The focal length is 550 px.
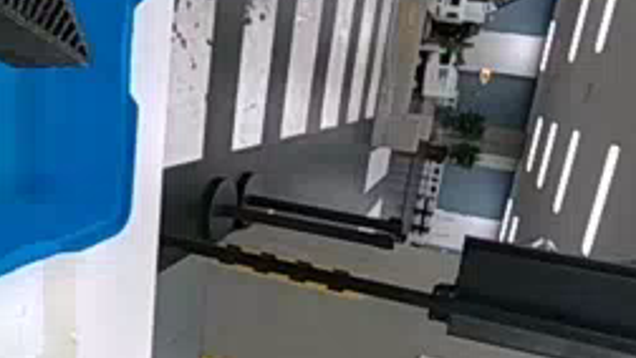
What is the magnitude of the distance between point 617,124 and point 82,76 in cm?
673.8

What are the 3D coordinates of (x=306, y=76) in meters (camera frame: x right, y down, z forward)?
(-0.083, -0.677, 3.726)

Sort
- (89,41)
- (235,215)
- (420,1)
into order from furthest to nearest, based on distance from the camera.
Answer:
(420,1) → (235,215) → (89,41)

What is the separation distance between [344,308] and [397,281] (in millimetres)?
287

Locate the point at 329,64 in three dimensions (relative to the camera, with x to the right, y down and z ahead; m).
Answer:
(0.078, -0.858, 4.211)

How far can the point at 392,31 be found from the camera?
21.836ft

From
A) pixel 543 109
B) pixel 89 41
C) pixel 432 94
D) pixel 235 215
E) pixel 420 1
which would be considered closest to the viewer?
pixel 89 41

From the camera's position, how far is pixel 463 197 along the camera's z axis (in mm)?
12899

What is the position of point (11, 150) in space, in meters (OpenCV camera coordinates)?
(-0.257, -0.024, 0.446)

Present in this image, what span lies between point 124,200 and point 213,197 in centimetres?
214.6

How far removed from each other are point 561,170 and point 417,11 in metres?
3.250

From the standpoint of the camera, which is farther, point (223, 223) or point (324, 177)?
point (324, 177)

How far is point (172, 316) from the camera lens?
95.60 inches

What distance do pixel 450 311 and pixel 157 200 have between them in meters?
1.207

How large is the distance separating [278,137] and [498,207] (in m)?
10.230

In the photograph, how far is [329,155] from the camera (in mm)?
4794

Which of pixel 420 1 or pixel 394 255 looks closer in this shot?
pixel 394 255

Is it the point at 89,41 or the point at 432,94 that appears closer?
the point at 89,41

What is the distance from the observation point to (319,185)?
468.5 centimetres

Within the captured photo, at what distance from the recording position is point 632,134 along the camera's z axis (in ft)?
18.380

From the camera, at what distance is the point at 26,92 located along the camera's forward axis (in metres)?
0.449

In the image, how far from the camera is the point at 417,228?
1305.1 cm

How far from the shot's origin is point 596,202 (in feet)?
19.985
